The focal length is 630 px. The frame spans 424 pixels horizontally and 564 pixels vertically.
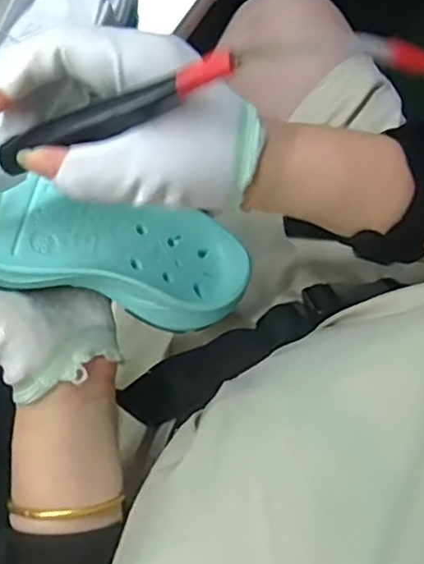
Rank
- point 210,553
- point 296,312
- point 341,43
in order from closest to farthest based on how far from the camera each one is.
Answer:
point 210,553 < point 296,312 < point 341,43

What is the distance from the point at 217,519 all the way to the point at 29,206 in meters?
0.187

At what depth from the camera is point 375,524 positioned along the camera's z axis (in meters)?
0.208

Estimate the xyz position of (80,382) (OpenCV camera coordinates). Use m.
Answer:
(-0.066, 0.049, 0.322)

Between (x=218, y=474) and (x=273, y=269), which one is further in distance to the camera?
(x=273, y=269)

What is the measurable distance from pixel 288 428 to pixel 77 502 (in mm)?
133

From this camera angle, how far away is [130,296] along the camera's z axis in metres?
0.346

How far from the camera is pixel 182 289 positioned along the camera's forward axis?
362 mm

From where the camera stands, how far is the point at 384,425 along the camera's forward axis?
0.230 m

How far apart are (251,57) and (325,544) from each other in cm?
44.4

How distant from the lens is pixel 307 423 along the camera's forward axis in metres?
0.253

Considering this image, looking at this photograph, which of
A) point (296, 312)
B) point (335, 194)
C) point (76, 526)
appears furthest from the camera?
point (296, 312)

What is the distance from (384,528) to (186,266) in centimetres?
19.9

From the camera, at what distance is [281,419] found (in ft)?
0.861

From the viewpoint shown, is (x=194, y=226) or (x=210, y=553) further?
(x=194, y=226)

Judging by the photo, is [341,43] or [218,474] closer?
[218,474]

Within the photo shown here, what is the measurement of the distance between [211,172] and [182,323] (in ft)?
0.383

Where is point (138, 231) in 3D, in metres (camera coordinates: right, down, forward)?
(-0.043, -0.029, 0.363)

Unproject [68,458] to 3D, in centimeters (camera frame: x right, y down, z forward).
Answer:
(-7.2, 8.8, 32.7)

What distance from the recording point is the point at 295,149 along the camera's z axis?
0.924ft

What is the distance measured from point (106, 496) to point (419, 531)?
186mm

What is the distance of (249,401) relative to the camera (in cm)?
28.5

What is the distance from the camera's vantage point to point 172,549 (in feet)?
0.799
